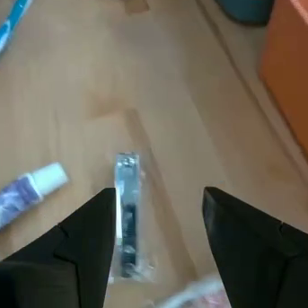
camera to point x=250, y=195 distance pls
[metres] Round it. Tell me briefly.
Roughly 0.21 m from the viewpoint.
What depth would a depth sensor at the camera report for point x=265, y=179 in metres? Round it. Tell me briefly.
Roughly 0.21 m.
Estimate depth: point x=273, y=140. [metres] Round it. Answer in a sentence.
It's about 0.22 m away.
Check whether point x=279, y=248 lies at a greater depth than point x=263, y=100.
no
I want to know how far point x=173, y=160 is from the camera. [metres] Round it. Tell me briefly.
About 0.21 m from the camera.
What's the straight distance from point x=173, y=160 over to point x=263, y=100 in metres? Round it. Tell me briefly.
approx 0.09 m
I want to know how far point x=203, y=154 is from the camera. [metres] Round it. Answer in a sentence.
It's roughly 0.22 m from the lens.
